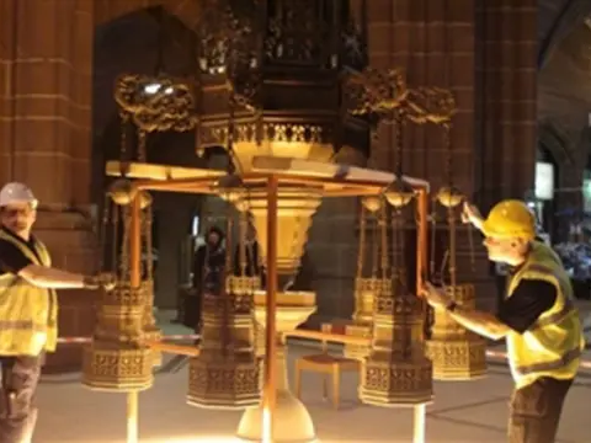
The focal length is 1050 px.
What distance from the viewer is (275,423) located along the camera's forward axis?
507cm

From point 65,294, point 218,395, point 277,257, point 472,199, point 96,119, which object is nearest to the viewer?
point 218,395

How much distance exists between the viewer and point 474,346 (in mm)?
4749

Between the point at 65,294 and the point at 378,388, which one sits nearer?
the point at 378,388

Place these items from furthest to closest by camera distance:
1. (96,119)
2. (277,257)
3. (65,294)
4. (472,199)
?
(96,119) → (472,199) → (65,294) → (277,257)

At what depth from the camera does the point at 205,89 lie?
454 centimetres

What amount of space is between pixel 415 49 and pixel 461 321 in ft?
24.4

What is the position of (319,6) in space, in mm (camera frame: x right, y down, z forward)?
(99, -889, 4368)

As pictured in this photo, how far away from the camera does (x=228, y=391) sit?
153 inches

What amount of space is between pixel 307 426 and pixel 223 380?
4.69 feet

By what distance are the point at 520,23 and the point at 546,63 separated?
672cm

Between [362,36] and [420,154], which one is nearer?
[362,36]

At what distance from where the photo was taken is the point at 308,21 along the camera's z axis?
4359 mm

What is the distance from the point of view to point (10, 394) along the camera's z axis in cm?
465

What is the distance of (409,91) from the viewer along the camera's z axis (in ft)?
15.3

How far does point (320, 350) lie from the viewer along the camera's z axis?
10849mm

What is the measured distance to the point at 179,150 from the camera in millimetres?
17652

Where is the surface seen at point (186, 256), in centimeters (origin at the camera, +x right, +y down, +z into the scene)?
(-186, 60, 1794)

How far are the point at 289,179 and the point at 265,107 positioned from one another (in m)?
0.32

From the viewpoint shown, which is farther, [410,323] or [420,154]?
[420,154]

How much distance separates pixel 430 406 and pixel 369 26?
4.91 m

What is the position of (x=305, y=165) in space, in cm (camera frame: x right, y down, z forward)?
(4, -22, 411)

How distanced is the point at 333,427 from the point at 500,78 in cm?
678
